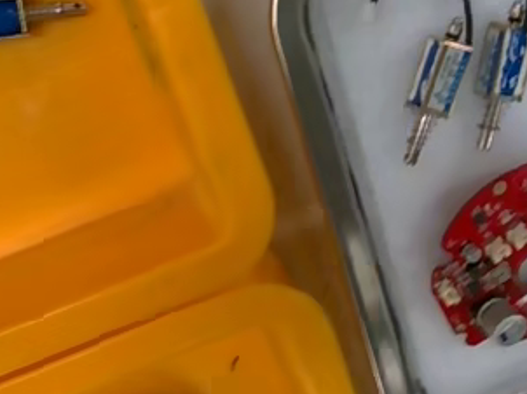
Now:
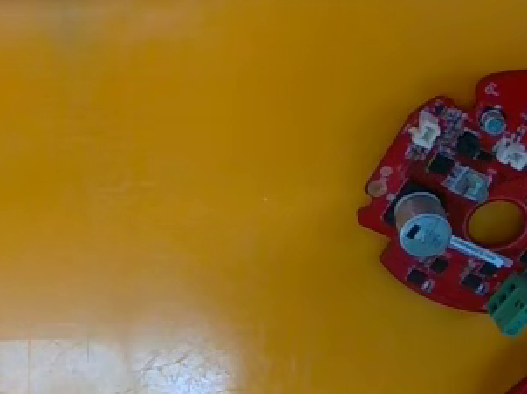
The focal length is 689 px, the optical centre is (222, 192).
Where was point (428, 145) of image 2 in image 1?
out of view
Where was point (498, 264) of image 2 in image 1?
out of view
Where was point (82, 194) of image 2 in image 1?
out of view
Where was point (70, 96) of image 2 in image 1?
out of view
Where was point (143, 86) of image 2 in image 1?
out of view
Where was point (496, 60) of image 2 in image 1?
out of view
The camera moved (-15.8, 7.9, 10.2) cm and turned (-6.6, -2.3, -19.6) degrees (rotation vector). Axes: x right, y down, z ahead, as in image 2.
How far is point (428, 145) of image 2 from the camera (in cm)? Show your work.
Match in image 1: out of view, so can't triangulate
Estimated depth: about 20.7 cm
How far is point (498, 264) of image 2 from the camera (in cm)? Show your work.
Match in image 1: out of view, so can't triangulate
Estimated depth: about 23.2 cm
